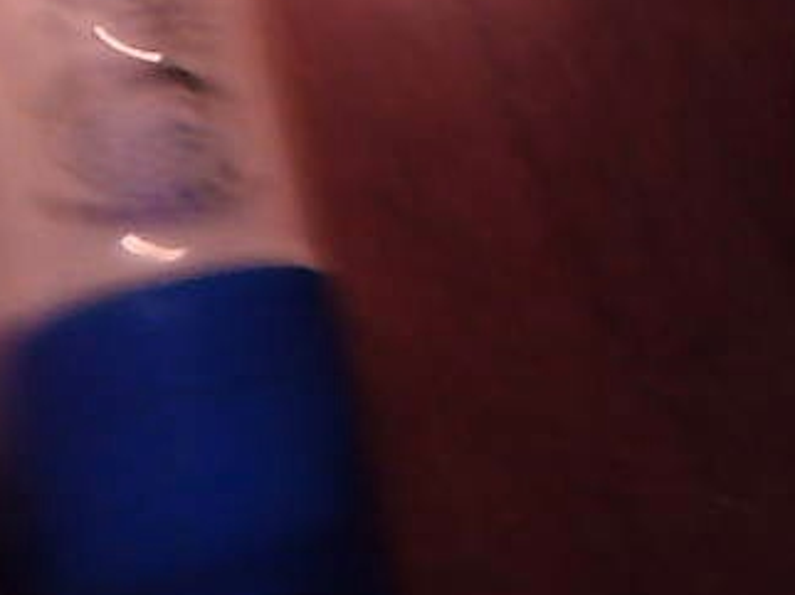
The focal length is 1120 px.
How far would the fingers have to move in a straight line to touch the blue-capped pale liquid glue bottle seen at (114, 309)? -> 5.1cm
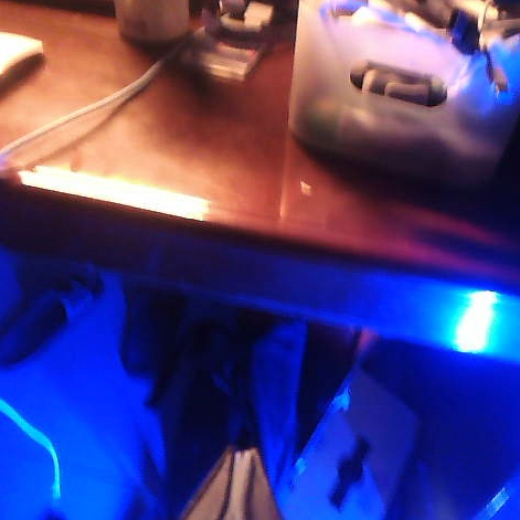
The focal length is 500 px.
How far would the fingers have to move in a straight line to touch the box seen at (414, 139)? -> 26.2cm
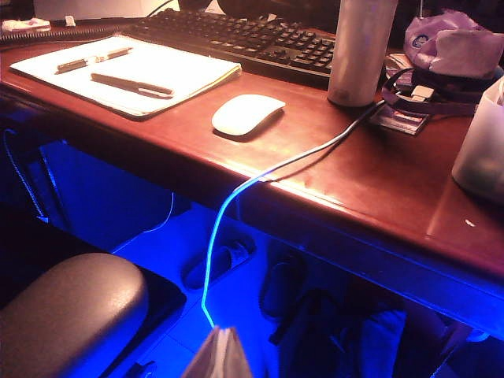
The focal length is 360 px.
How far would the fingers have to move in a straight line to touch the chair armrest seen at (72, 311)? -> 23.7cm
